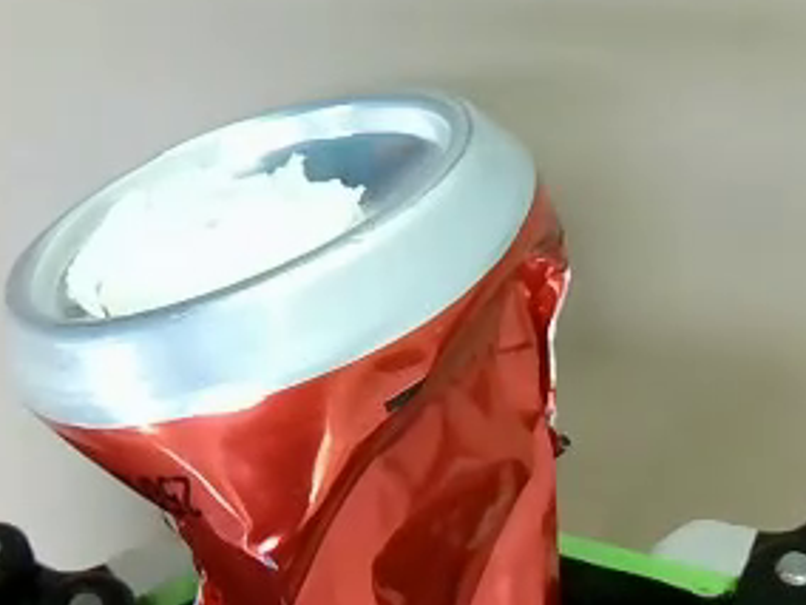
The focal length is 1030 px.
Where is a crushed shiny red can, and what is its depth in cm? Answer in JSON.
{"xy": [333, 418], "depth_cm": 9.0}
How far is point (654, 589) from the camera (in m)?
0.105
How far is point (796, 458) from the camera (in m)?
0.163
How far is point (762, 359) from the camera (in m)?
0.163
